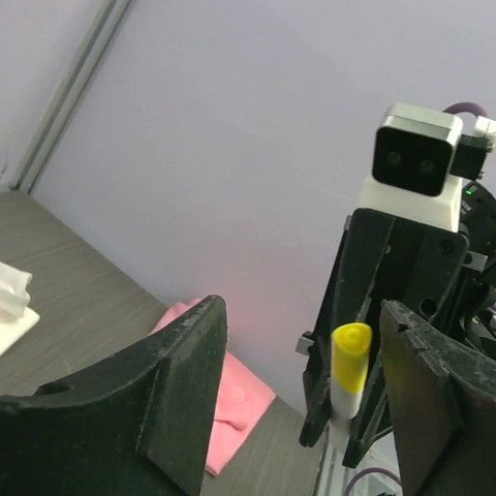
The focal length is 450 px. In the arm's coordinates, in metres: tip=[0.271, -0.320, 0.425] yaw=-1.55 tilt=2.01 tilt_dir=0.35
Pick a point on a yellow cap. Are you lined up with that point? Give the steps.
Yellow cap: pixel (351, 357)
Where the gripper would land, going straight down: below the picture
Offset right in the picture ≈ 0.020 m
Offset up in the picture ≈ -0.012 m, after correcting for the viewing angle (in raw pixels, the point is above the landing spot)
Picture right, in the arm's axes = (cos(yaw), sin(yaw)) = (cos(-1.55), sin(-1.55)) = (0.021, -1.000)
Picture up, in the arm's axes = (-sin(yaw), cos(yaw)) = (1.000, 0.021)
Move = offset right * picture right + offset up * picture up = 0.020 * (0.021, -1.000) + (-0.012) * (1.000, 0.021) = (-0.012, -0.020) m
Goal = tip + move = (0.271, -0.320) + (-0.012, -0.020) = (0.259, -0.340) m
Distance to move = sqrt((-0.012)^2 + (-0.020)^2) = 0.023 m
Lined up (within 0.02 m)? 0.023 >= 0.02, so no
